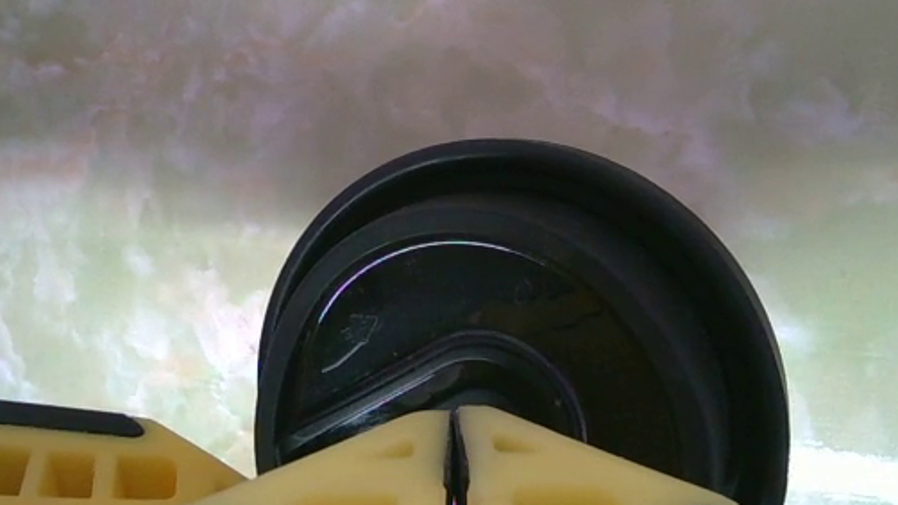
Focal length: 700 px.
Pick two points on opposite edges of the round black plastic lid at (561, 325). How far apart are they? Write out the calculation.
Real size ≈ 8.7 cm
Edge pixels: (274, 292), (775, 350)
Apparent size = sqrt((775 - 274)^2 + (350 - 292)^2) = 504 px
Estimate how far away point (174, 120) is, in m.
0.28
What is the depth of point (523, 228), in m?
0.11
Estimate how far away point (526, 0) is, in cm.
22.1
